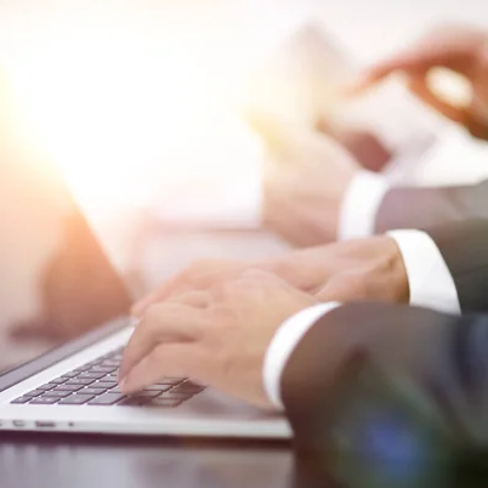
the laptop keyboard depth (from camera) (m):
0.882
